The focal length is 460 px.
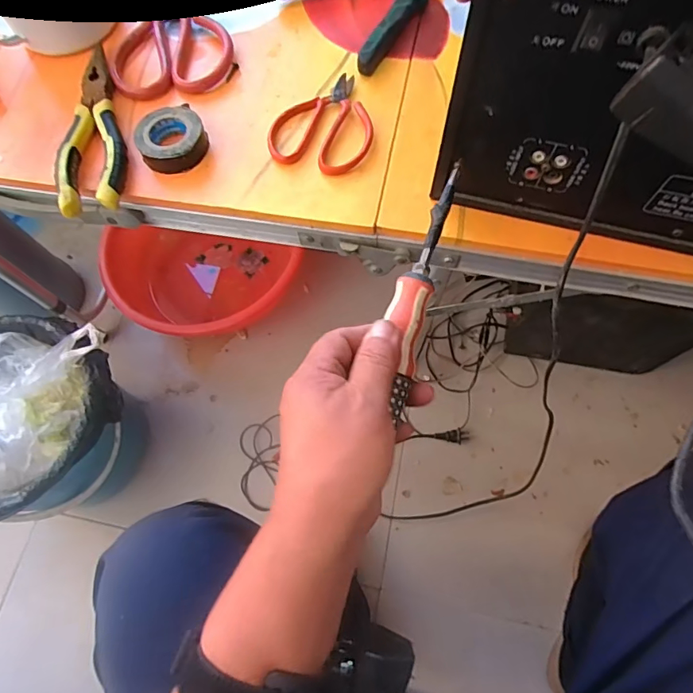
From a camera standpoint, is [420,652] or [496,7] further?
[420,652]

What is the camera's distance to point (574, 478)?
79.4 centimetres

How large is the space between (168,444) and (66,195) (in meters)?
0.581

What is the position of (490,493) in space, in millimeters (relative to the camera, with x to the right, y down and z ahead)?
(245, 249, 786)

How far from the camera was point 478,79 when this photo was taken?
25.8 cm

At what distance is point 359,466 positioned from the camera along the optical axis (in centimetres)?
23.4

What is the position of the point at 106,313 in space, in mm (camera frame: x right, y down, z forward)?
(-462, -64, 894)

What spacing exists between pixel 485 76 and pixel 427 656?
76.6cm

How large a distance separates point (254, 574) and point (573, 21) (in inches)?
12.06

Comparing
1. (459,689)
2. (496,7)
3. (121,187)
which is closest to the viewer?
(496,7)

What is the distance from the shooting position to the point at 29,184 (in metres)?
0.380

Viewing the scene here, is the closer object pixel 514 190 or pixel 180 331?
pixel 514 190

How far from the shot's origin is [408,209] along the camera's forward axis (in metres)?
0.351

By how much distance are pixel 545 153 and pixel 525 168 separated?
17mm

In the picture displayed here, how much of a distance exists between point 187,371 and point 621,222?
75.6 cm

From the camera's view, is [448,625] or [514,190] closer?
[514,190]

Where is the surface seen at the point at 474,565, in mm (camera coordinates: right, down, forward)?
(208, 355, 751)

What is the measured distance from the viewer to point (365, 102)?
0.390 metres

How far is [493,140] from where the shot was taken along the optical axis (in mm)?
296

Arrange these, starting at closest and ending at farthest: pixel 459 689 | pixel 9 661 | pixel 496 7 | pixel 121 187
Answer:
pixel 496 7 < pixel 121 187 < pixel 459 689 < pixel 9 661

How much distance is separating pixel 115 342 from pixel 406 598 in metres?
0.696

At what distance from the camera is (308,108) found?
15.15 inches

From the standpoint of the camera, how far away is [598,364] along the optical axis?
0.823 m
